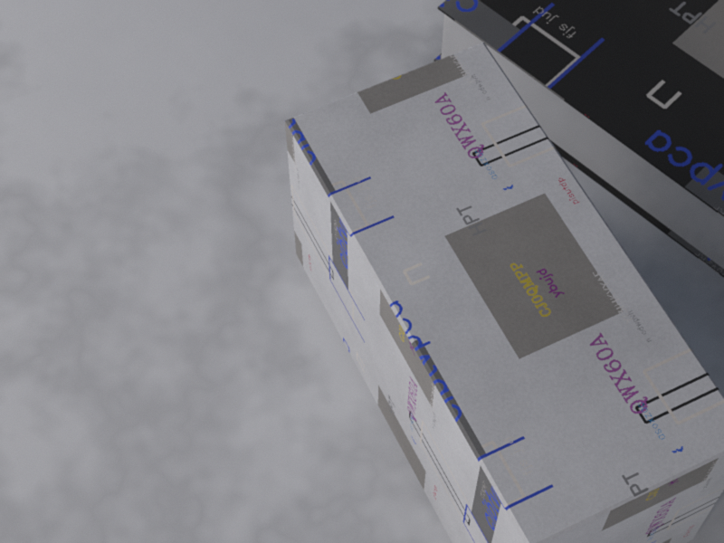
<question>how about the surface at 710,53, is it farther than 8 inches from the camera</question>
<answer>yep</answer>
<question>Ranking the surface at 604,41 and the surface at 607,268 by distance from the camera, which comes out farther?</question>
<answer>the surface at 604,41</answer>
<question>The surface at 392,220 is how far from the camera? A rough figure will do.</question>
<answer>about 14 inches</answer>
